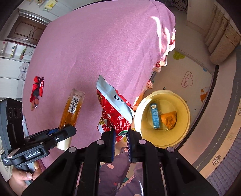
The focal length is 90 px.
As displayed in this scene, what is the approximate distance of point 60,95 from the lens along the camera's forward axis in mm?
322

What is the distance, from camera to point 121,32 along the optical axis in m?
0.210

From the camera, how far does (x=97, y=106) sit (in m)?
0.256

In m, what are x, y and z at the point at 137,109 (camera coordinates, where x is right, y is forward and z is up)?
(0.085, 0.443, -0.038)

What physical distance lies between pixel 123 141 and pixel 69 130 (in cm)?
69.9

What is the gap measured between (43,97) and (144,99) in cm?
61.0

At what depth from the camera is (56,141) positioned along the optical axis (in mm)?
109

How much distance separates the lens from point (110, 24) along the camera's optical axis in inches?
8.77

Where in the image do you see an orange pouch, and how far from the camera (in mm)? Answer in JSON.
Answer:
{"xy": [168, 119], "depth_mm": 570}

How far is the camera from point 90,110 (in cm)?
26.0

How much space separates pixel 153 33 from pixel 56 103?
46.7cm

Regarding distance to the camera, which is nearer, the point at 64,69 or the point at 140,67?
the point at 140,67

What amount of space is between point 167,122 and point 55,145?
25.15 inches

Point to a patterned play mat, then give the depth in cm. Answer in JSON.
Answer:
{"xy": [196, 78], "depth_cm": 52.5}

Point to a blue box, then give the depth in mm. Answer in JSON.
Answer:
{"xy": [155, 115], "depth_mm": 617}

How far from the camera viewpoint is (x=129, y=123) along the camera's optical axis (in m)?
0.099

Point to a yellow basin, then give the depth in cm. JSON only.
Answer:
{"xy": [185, 120], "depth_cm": 38.2}

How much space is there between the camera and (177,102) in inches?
17.40

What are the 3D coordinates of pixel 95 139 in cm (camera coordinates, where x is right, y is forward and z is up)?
(-8.8, 30.4, -13.7)

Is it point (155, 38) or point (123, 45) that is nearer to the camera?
point (123, 45)

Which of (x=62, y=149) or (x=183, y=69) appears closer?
(x=62, y=149)
